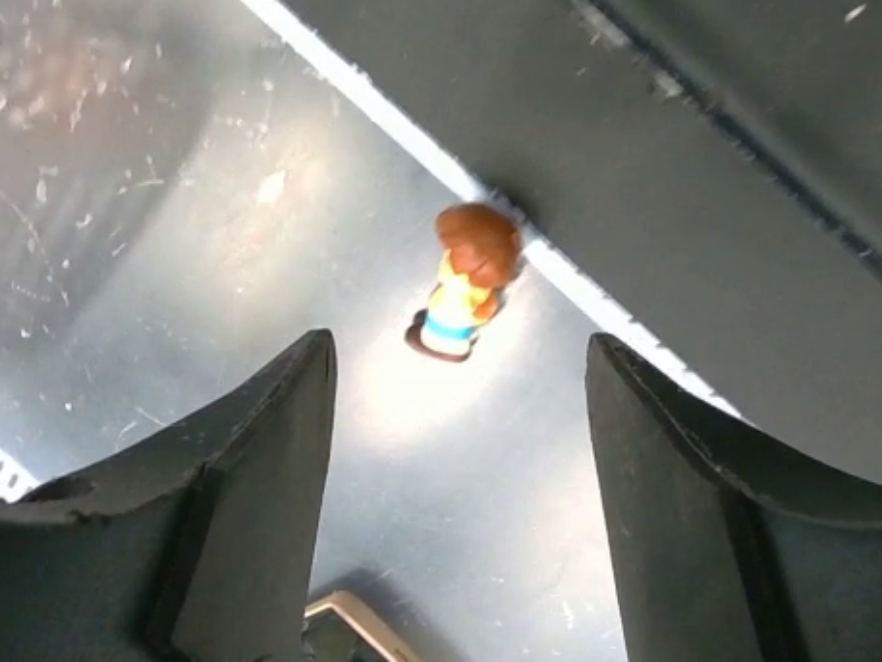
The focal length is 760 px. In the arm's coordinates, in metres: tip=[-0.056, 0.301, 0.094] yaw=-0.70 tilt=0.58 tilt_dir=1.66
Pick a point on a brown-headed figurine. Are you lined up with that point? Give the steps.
Brown-headed figurine: pixel (481, 240)
Where the gripper would land: (579, 207)
Error right in the image ≈ -0.022 m
Error up in the image ≈ -0.007 m
Image right, in the arm's axes = (cos(yaw), sin(yaw)) = (cos(-0.70), sin(-0.70)) = (0.765, -0.644)
Image up, in the arm's axes = (-sin(yaw), cos(yaw)) = (0.644, 0.765)
Move = error right * image right + error up * image up = -0.022 * (0.765, -0.644) + (-0.007) * (0.644, 0.765) = (-0.021, 0.009) m
Target = tip + move = (-0.056, 0.301) + (-0.021, 0.009) = (-0.077, 0.310) m
Distance to move = sqrt((-0.021)^2 + 0.009^2) = 0.023 m
Lined up (within 0.02 m)? 0.023 >= 0.02, so no
